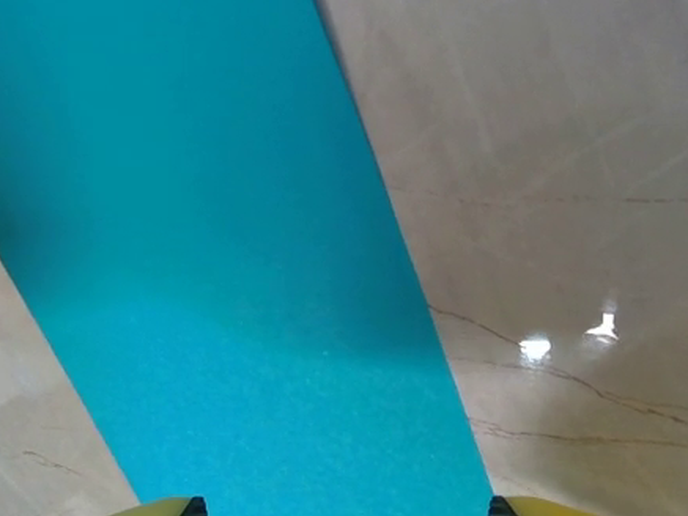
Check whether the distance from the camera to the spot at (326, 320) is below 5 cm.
no

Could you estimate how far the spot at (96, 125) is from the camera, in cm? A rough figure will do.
12 cm

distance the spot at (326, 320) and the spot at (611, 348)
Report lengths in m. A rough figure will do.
0.05 m

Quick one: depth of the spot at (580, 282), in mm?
82 mm

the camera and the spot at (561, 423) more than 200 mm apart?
no

